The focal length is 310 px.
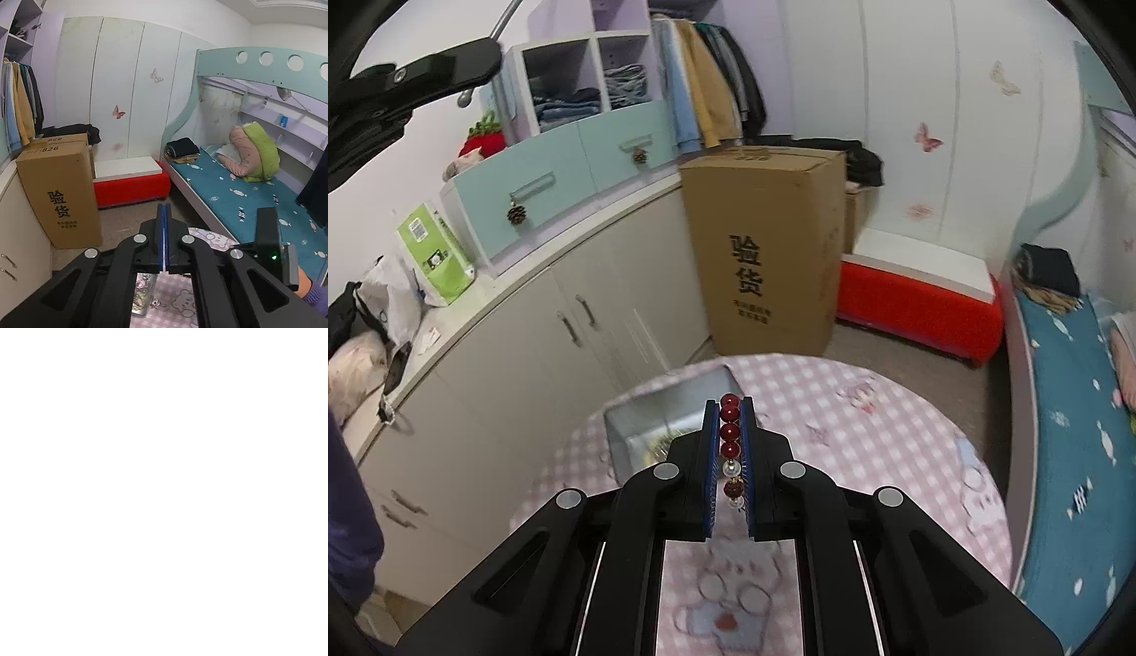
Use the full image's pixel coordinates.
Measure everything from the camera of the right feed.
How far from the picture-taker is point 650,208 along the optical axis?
87.1 cm

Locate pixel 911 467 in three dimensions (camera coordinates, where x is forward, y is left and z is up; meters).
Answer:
(0.275, -0.202, -0.143)

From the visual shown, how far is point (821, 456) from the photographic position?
309mm

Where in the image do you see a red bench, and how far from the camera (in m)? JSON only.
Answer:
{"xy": [919, 298], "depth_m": 1.070}

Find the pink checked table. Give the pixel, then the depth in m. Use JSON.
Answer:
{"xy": [857, 414], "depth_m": 0.338}

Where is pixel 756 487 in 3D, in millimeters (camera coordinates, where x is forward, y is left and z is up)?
(75, -8, -40)

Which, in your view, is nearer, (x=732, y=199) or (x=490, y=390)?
(x=490, y=390)

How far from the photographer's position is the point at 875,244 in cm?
122.1

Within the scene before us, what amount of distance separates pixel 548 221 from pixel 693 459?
0.859m

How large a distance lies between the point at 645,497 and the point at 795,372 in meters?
0.348

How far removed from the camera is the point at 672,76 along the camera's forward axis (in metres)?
0.765

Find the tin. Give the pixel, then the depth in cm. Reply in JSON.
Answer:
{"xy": [617, 433], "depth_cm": 31.9}

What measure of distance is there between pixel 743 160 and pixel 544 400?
88.7 cm

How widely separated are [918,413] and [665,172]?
1.048m

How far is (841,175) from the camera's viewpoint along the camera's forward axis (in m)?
0.862

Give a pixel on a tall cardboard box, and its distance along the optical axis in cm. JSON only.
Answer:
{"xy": [762, 252], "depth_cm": 92.4}

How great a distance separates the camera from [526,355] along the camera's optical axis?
0.663m

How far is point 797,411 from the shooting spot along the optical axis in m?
0.355

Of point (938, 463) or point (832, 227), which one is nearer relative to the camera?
point (938, 463)

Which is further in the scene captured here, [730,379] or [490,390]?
[490,390]

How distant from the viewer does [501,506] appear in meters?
0.644
